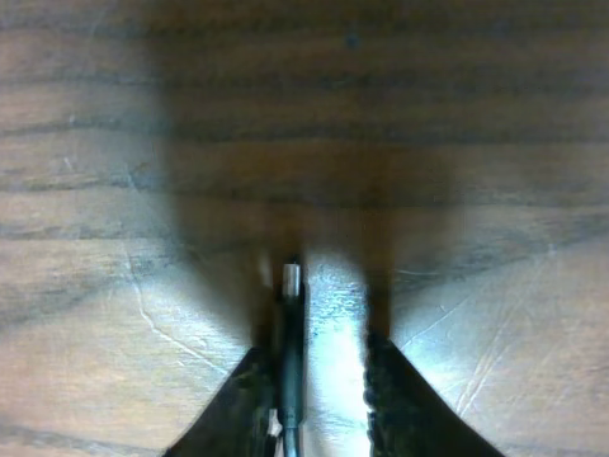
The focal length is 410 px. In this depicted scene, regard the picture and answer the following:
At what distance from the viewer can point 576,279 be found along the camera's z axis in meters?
0.08

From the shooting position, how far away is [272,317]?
3.61 inches

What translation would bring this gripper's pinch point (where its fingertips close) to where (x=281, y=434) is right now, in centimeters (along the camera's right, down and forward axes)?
(-0.7, 2.0, 1.4)

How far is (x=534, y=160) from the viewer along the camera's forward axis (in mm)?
72

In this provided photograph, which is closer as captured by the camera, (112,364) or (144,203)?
(144,203)

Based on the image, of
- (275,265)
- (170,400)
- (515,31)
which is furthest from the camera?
(170,400)

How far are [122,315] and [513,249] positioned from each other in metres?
0.09

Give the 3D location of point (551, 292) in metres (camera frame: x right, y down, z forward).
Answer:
(0.052, 0.013, 0.085)

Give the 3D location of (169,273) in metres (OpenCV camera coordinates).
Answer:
(-0.028, 0.010, 0.087)

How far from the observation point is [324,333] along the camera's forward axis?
93 mm

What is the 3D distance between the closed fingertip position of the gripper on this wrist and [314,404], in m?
0.01

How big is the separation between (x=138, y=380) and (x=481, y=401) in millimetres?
86

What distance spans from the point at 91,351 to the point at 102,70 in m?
0.07

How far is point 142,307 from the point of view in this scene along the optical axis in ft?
0.30

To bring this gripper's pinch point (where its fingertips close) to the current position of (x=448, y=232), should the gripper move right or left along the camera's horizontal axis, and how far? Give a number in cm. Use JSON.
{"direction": "right", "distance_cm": 2.7}

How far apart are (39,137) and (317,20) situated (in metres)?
0.05

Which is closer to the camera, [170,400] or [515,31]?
[515,31]

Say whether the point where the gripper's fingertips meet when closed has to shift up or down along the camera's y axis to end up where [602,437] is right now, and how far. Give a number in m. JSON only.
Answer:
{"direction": "down", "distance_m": 0.021}

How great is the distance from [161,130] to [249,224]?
2.3cm

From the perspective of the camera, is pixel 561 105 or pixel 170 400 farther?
pixel 170 400

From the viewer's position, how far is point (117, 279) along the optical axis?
3.49 inches

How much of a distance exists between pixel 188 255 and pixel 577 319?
85 millimetres

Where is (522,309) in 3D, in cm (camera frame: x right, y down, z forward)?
(4.7, 1.7, 8.8)

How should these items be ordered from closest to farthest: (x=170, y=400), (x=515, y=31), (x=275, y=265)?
1. (x=515, y=31)
2. (x=275, y=265)
3. (x=170, y=400)

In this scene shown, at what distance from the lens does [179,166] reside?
0.247ft

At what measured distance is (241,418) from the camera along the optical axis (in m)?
0.07

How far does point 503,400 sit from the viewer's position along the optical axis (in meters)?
0.10
